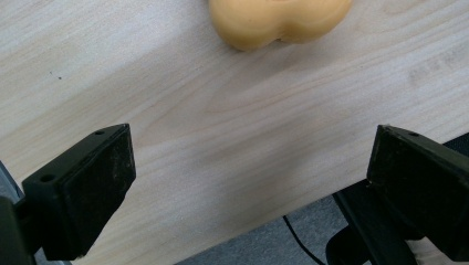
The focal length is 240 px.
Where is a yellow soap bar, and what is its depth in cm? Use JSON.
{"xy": [252, 22], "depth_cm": 8.1}
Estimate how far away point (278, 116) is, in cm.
12.1
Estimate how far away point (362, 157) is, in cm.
12.4
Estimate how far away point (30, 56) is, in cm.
11.8
